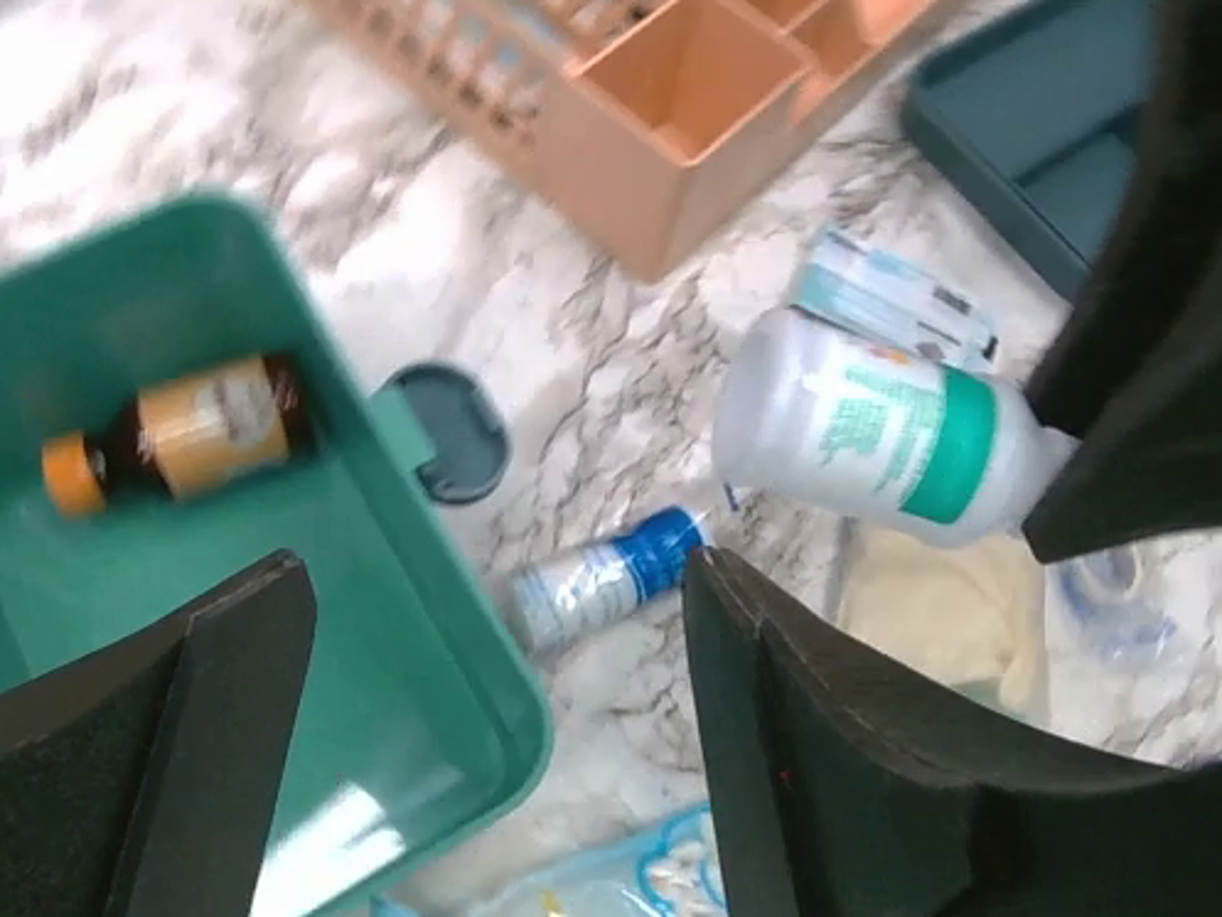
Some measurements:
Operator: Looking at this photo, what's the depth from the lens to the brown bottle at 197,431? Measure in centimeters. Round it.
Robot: Roughly 36 cm
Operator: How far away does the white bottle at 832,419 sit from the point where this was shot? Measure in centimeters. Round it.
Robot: Roughly 22 cm
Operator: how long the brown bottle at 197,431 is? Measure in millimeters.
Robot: Roughly 100 mm
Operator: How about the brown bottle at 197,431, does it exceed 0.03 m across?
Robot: Yes
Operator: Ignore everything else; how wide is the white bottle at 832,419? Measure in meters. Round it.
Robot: Roughly 0.04 m
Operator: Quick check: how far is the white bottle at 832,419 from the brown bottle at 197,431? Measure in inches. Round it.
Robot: Roughly 10 in
